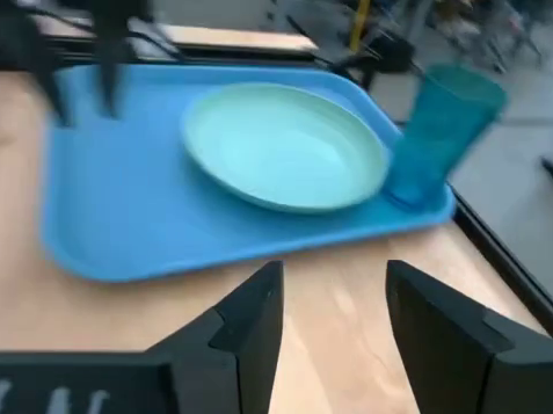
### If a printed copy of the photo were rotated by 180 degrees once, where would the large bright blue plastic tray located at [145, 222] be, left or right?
right

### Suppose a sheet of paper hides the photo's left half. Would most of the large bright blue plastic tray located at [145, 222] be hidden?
yes

